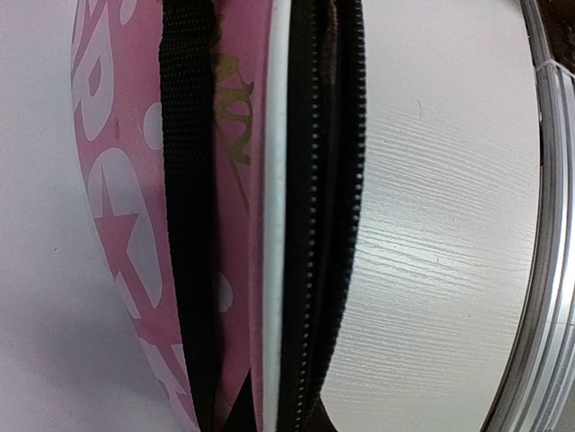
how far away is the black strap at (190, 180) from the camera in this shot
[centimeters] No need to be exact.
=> 9
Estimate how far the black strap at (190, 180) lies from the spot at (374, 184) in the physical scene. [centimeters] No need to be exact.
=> 16
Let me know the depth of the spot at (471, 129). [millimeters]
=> 226
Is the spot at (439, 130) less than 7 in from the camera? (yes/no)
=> no
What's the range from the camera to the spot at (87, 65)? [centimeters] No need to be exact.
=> 21
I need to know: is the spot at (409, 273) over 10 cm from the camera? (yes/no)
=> yes
